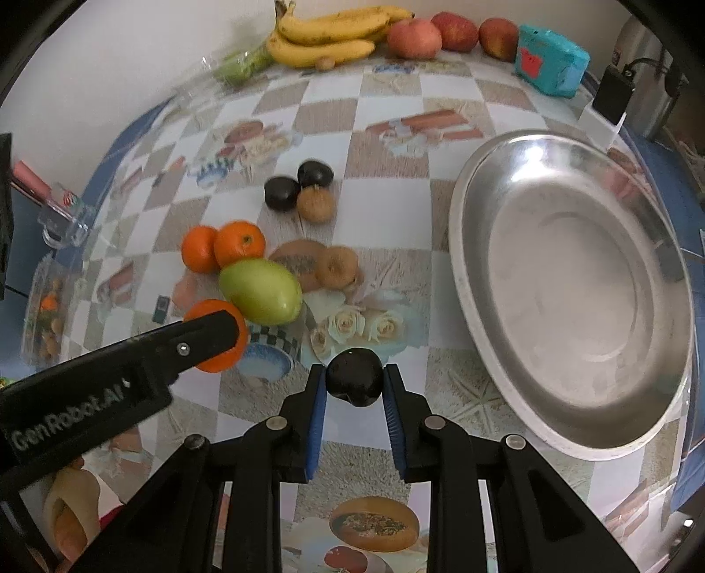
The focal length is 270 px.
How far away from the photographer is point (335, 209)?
0.615 feet

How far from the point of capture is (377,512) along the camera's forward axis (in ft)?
0.401

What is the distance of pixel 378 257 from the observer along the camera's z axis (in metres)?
0.170

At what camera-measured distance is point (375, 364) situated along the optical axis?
0.118m

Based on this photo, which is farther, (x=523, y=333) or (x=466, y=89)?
(x=466, y=89)

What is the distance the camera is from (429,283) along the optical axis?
6.27 inches

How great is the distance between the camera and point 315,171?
17.7cm

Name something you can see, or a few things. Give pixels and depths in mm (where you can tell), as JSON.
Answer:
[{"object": "dark plum", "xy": [354, 377], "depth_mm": 113}, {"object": "large steel tray", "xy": [573, 287], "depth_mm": 139}, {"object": "teal box", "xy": [550, 60]}, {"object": "glass mug", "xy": [66, 216]}, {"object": "clear plastic box", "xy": [44, 308]}]

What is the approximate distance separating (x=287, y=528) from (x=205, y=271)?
187 mm

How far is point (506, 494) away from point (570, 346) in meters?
0.128

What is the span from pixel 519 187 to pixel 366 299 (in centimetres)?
14.4

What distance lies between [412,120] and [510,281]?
0.169 m

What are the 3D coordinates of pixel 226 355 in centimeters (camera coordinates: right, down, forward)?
(-6.3, 2.6, 12.4)

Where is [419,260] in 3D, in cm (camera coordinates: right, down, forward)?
(4.3, -2.7, 16.5)

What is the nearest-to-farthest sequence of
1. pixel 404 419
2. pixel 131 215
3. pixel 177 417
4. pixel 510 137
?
pixel 404 419, pixel 510 137, pixel 177 417, pixel 131 215

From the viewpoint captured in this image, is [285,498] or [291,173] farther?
[291,173]

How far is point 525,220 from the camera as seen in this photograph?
0.156 m

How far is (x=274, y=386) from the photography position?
0.520 feet
